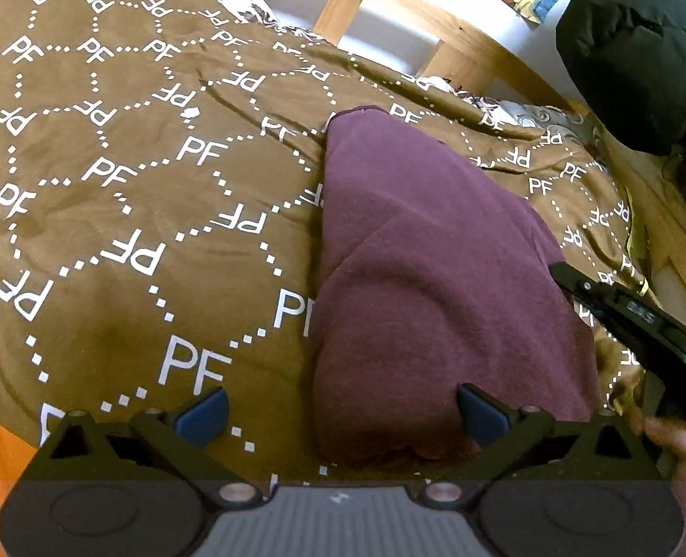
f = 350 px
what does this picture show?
A gripper's view of a folded purple-maroon piece of fabric on what looks like a bed with a brown patterned sheet.
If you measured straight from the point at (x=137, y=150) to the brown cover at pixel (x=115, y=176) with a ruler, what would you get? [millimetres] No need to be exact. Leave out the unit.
30
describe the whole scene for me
A folded maroon cloth lies on a brown sheet with a white printed pattern, and black gripper jaws with blue pads reach in from the bottom. On the right there's a black tool-like arm with part of a hand near it, and a dark puffy item above. A wooden frame runs along the far side.
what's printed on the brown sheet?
White "PF" letters with lines of small white squares between them.
